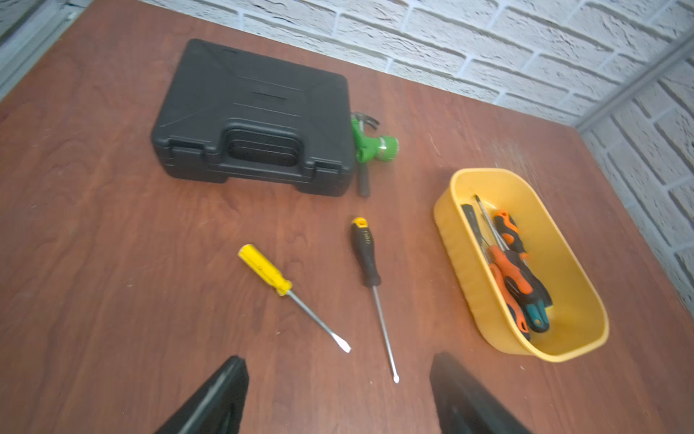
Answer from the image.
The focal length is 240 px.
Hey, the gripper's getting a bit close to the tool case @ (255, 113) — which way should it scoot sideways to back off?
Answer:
Right
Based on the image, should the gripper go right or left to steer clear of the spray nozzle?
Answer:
Left
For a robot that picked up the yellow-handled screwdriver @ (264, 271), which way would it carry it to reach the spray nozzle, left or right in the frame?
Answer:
Right
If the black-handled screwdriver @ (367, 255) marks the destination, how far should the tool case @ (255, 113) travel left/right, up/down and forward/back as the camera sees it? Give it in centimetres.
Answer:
Right by 14 centimeters, down by 17 centimeters, forward by 0 centimeters
